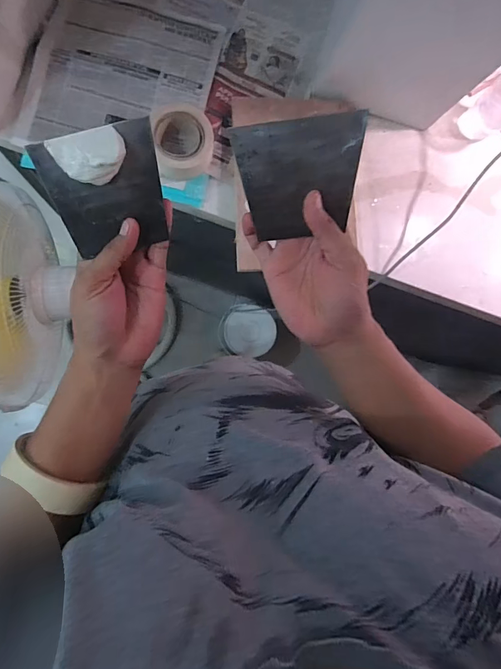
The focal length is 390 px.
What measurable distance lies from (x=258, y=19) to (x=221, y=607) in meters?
0.84

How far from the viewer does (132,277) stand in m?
0.34

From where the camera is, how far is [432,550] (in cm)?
23.7

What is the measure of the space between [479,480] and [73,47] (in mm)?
805

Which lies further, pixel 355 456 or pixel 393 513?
pixel 355 456

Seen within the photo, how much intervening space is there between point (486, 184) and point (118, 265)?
2.354 feet

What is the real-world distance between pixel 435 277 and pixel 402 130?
0.28 m

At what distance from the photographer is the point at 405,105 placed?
2.193 feet

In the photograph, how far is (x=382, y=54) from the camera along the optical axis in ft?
1.90

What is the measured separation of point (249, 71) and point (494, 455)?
0.68 meters

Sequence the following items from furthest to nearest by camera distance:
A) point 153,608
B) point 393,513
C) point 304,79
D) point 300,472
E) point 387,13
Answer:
point 304,79 → point 387,13 → point 300,472 → point 393,513 → point 153,608

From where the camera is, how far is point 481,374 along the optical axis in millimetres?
1391

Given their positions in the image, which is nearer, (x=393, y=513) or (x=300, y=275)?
(x=393, y=513)

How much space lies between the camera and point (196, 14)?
0.64 meters

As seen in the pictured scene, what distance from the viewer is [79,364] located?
32.6cm

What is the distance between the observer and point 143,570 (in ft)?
0.78

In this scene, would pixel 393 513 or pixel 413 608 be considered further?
pixel 393 513

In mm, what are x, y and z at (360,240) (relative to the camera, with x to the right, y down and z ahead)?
(190, -168, 680)

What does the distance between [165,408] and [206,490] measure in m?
0.10

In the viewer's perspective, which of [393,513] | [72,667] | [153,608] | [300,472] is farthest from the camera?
[300,472]

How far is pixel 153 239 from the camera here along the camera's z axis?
0.33 meters

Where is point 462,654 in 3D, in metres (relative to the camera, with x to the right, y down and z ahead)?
(0.092, 0.139, 0.194)

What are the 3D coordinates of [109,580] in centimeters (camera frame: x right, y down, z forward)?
(-8.1, 13.9, 23.3)
